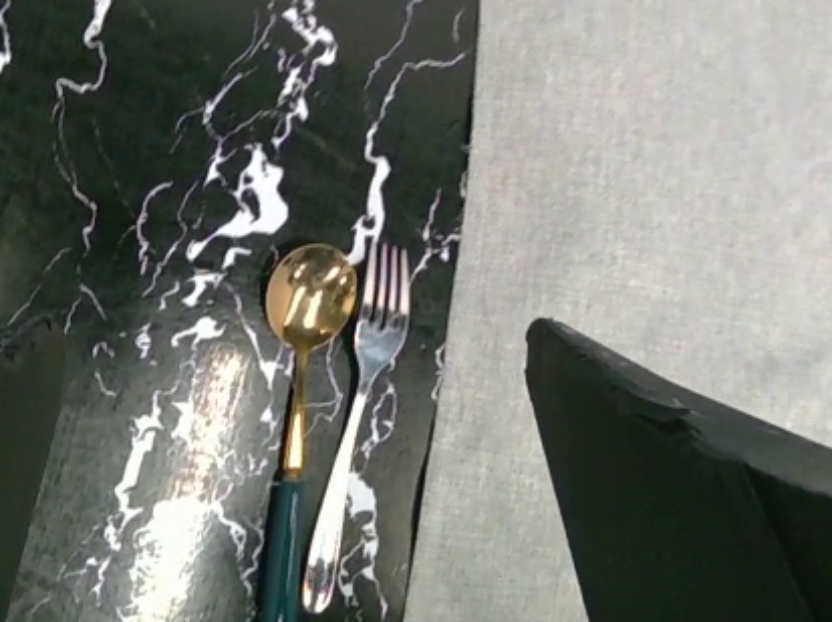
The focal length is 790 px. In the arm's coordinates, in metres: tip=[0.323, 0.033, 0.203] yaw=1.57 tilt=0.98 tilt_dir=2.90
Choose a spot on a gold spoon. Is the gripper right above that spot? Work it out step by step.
Gold spoon: at (301, 347)
Spot straight below the gripper: (155, 308)
Offset right in the image ~ 0.062 m
Offset up in the image ~ -0.016 m
Image right, in the arm's axes = (cos(yaw), sin(yaw)) = (cos(1.57), sin(1.57)) = (0.001, 1.000)
Image up, in the arm's axes = (-sin(yaw), cos(yaw)) = (-1.000, 0.001)
Move = offset right * image right + offset up * image up = 0.062 * (0.001, 1.000) + (-0.016) * (-1.000, 0.001) = (0.016, 0.062) m
Goal = tip + move = (0.323, 0.033) + (0.016, 0.062) = (0.339, 0.095) m
Length of the move = sqrt(0.016**2 + 0.062**2) = 0.064 m
Lined up (within 0.02 m)? 0.064 >= 0.02, so no
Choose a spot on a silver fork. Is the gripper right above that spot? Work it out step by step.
Silver fork: at (363, 407)
Spot straight below the gripper: (155, 308)
Offset right in the image ~ 0.096 m
Offset up in the image ~ -0.045 m
Image right, in the arm's axes = (cos(yaw), sin(yaw)) = (cos(1.57), sin(1.57)) = (0.001, 1.000)
Image up, in the arm's axes = (-sin(yaw), cos(yaw)) = (-1.000, 0.001)
Move = offset right * image right + offset up * image up = 0.096 * (0.001, 1.000) + (-0.045) * (-1.000, 0.001) = (0.045, 0.096) m
Goal = tip + move = (0.323, 0.033) + (0.045, 0.096) = (0.368, 0.129) m
Length of the move = sqrt(0.045**2 + 0.096**2) = 0.106 m
Lined up (within 0.02 m)? 0.106 >= 0.02, so no
